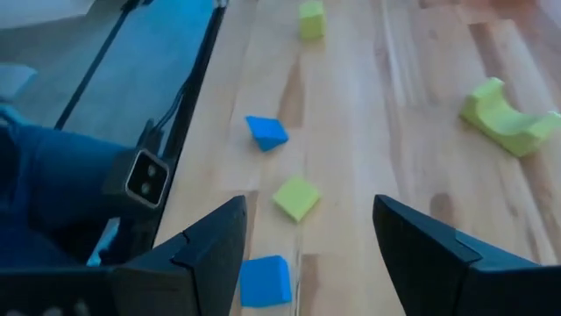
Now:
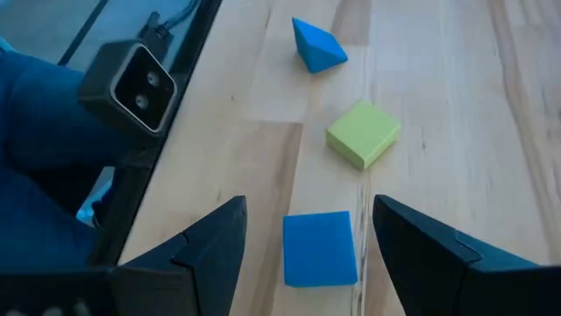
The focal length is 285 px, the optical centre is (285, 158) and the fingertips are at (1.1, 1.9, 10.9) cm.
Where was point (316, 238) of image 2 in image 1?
[263, 273]
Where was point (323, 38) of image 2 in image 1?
[271, 127]
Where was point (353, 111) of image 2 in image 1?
[289, 182]
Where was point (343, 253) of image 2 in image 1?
[281, 282]
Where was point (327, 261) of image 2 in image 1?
[269, 288]
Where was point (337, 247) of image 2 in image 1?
[275, 279]
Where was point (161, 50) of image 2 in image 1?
[156, 144]
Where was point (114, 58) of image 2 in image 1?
[126, 163]
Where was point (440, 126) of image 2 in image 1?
[348, 188]
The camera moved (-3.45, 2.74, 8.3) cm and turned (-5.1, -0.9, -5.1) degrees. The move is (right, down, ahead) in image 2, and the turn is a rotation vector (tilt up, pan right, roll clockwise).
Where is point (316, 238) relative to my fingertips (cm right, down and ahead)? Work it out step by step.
Same point in image 1: (263, 273)
Lens distortion: small
Corrected for the turn = (263, 273) rotated by (5.1, 0.9, 5.1) degrees = (259, 242)
Shift in x = 259 - 316 = -57 px
Pixels from centre = 259 - 285 = -26 px
Depth = (focal length × move right - pixels from centre × move ahead) / shift = (285 × (-3.45) - (-26) × 8.3) / (-57) = (-983.25 - (-215.8)) / (-57) = -767.45 / (-57) = 13.5 cm
Right of the camera = (x - centre x) × depth / focal length = (316 - 285) × 13.5 / 285 = 1.5 cm
Down from the camera = (y - centre y) × depth / focal length = (238 - 158) × 13.5 / 285 = 3.8 cm
From the fingertips = (right, down, depth) - fingertips = (1.5, 3.8, 13.5) - (1.1, 1.9, 10.9) = (0.4, 1.9, 2.6) cm
Between the fingers? no
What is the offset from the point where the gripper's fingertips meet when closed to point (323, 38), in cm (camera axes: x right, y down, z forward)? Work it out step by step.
Same point in image 1: (271, 127)
Lens distortion: small
Corrected for the turn = (271, 127) rotated by (5.1, 0.9, 5.1) degrees = (279, 100)
Shift in y = 100 - 38 = 62 px
Pixels from centre = 100 - 158 = -58 px
Depth = (focal length × move down - pixels from centre × move ahead) / shift = (285 × 2.74 - (-58) × 8.3) / 62 = (780.9 - (-481.4)) / 62 = 1262.3 / 62 = 20.4 cm
Right of the camera = (x - centre x) × depth / focal length = (323 - 285) × 20.4 / 285 = 2.7 cm
Down from the camera = (y - centre y) × depth / focal length = (38 - 158) × 20.4 / 285 = -8.6 cm
From the fingertips = (right, down, depth) - fingertips = (2.7, -8.6, 20.4) - (1.1, 1.9, 10.9) = (1.6, -10.5, 9.5) cm
Between the fingers? no
